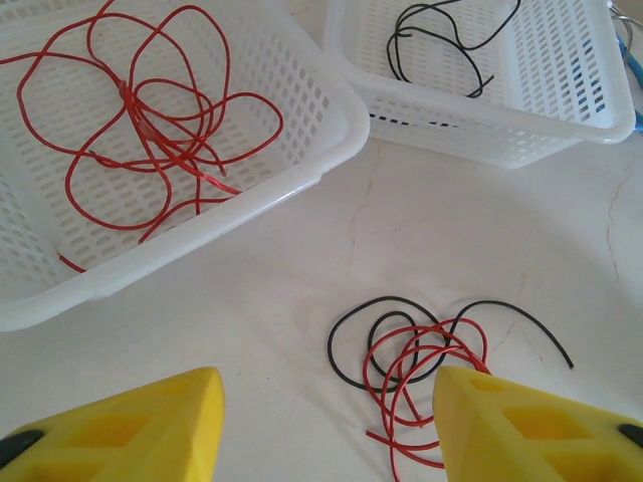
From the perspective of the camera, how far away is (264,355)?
0.295 m

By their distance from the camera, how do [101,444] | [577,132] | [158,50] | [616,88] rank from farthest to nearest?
[158,50]
[616,88]
[577,132]
[101,444]

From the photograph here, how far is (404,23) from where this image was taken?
0.471 m

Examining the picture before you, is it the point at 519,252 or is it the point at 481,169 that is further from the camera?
the point at 481,169

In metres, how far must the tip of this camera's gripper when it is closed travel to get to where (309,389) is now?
0.212

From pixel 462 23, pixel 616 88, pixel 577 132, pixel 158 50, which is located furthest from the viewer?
pixel 462 23

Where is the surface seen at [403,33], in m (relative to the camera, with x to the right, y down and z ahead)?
(0.096, -0.244, 0.463)

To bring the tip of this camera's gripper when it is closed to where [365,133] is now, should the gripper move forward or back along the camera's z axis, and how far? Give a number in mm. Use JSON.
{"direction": "forward", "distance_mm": 171}

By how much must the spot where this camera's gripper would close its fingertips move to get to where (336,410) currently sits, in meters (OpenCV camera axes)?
(0.009, 0.090, 0.195)

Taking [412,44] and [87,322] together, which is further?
[412,44]

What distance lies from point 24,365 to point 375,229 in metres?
0.282

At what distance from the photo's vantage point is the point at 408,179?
38.5cm

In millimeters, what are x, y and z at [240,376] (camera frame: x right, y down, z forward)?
(-59, 99, 287)

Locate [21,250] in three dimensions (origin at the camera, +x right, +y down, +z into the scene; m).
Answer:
(-0.189, 0.006, 0.245)

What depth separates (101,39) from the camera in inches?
14.91

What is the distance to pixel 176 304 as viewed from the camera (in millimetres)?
299

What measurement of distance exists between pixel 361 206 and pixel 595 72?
0.247 m

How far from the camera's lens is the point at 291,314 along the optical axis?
12.24 inches

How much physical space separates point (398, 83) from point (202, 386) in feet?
0.873

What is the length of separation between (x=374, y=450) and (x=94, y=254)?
25.2 centimetres

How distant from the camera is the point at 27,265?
24.0 centimetres

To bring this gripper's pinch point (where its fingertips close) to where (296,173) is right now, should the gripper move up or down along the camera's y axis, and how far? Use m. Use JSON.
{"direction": "up", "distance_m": 0.076}

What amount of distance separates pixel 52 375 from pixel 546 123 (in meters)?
0.401

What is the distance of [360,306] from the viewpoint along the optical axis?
32.1 centimetres

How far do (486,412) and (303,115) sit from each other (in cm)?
27.9

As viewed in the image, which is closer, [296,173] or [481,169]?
[296,173]

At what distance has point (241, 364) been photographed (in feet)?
0.952
